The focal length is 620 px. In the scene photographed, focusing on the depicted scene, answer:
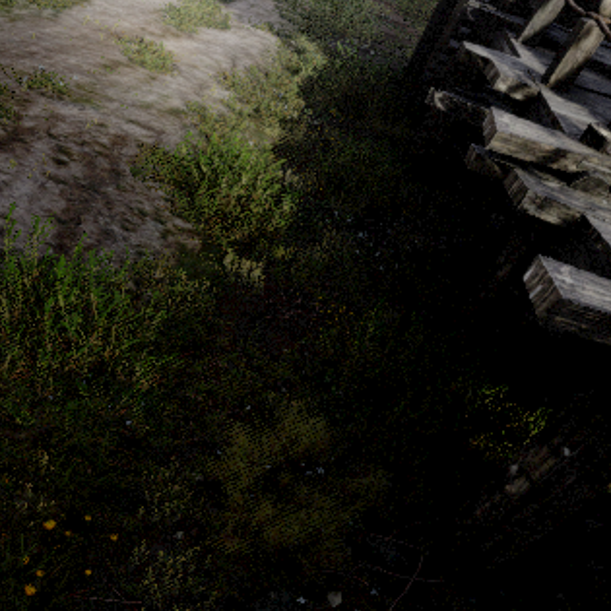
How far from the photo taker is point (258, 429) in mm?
3896

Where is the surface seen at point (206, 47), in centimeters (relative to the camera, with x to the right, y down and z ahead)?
(-171, -417, 1087)

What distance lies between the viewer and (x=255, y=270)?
5.51 metres

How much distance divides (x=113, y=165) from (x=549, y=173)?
12.9ft

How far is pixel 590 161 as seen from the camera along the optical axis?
467 cm

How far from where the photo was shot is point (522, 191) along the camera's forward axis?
4.22 meters

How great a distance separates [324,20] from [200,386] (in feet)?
45.8

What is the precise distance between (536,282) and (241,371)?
2.15 m

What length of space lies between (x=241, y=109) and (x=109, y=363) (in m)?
5.78

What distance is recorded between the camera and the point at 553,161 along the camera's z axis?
185 inches

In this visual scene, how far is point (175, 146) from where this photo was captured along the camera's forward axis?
23.5 ft

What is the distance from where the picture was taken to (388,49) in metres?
16.7

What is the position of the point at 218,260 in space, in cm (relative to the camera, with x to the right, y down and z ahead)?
(-82, -38, 569)

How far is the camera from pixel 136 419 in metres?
3.71

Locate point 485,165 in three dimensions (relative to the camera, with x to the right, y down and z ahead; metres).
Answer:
(1.23, -0.94, 4.79)

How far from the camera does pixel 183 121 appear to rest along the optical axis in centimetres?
788

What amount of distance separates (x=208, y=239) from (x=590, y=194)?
3.09m

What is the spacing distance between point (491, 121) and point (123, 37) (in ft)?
22.9
